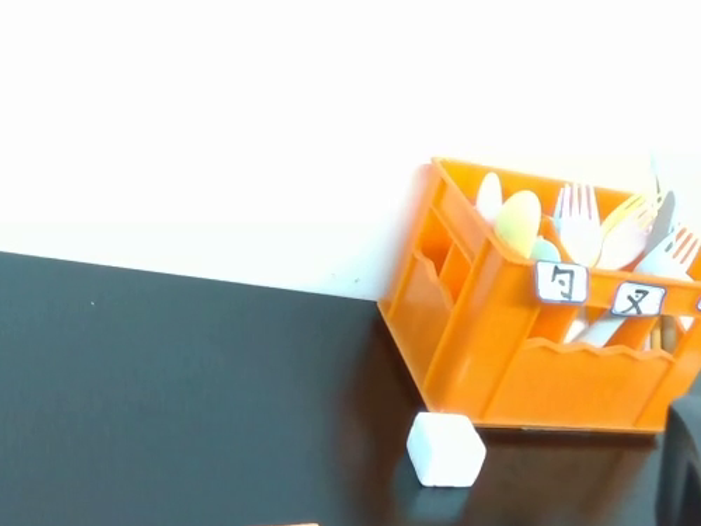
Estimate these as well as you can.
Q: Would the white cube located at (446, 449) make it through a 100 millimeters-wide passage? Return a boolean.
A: True
